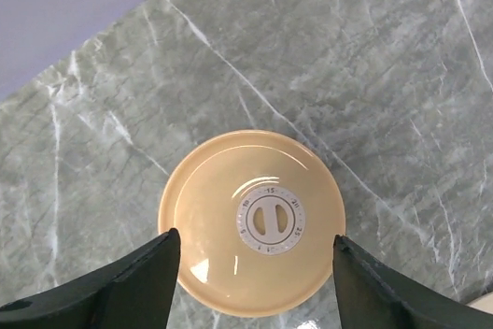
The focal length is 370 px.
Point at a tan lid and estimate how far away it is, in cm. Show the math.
Pixel: (251, 201)
Endpoints: (220, 135), (287, 309)
Span in pixels = sqrt((287 - 220)**2 + (309 - 135)**2) = 186 px
Real span ~ 11.5 cm
Depth = focal length * real span / span in pixels = 370 * 11.5 / 186 = 22.9 cm
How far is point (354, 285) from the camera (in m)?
0.114
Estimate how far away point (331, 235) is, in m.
0.233
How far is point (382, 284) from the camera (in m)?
0.093
